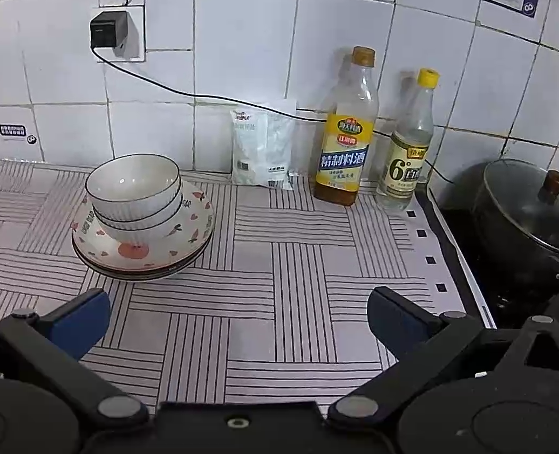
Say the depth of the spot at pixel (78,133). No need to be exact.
roughly 652 mm
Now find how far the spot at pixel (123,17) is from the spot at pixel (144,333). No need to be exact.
roughly 438 mm
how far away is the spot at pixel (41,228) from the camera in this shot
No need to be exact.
roughly 552 mm
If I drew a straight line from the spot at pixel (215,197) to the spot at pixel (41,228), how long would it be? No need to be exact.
roughly 292 mm
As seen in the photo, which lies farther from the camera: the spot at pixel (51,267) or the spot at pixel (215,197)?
the spot at pixel (215,197)
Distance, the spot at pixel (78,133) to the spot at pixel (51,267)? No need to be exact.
roughly 277 mm
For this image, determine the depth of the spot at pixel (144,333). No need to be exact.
roughly 455 mm
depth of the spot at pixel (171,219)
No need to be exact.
roughly 509 mm
